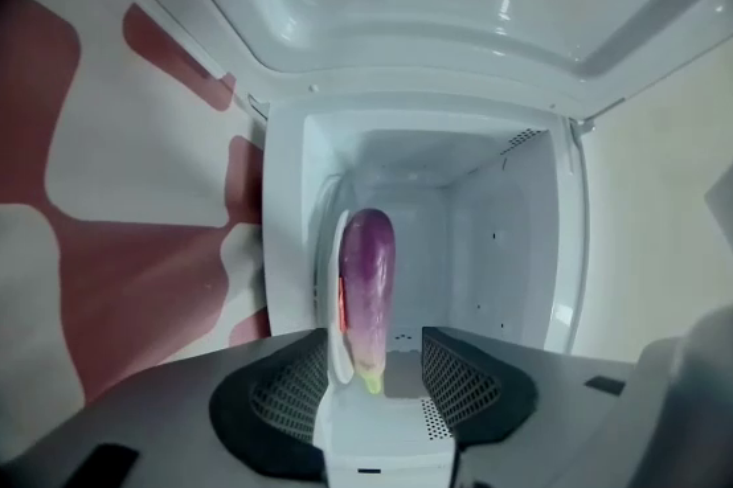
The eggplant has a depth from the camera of 5.8 inches.
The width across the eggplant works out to 1.5 inches.
